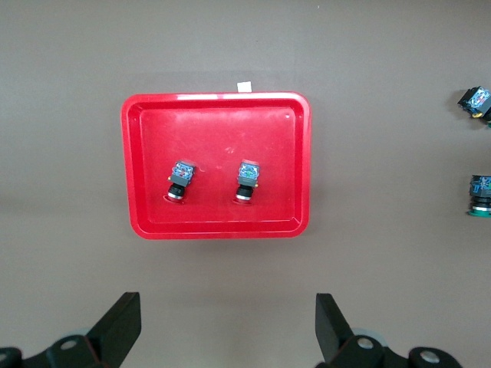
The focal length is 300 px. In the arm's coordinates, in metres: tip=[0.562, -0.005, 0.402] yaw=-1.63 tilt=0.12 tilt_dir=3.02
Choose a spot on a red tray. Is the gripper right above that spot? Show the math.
Red tray: at (212, 130)
Where the gripper would land: (243, 178)
Error right in the picture: about -0.056 m
Error up in the picture: about 0.084 m
Picture right, in the arm's axes = (cos(yaw), sin(yaw)) = (cos(-1.63), sin(-1.63)) = (-0.059, -0.998)
Picture up, in the arm's axes = (-sin(yaw), cos(yaw)) = (0.998, -0.059)
Move = error right * picture right + error up * picture up = -0.056 * (-0.059, -0.998) + 0.084 * (0.998, -0.059) = (0.087, 0.051) m
Target = tip + move = (0.562, -0.005) + (0.087, 0.051) = (0.649, 0.046) m
Distance to move = sqrt(0.087^2 + 0.051^2) = 0.101 m
Lined up (within 0.02 m)? 0.101 >= 0.02, so no
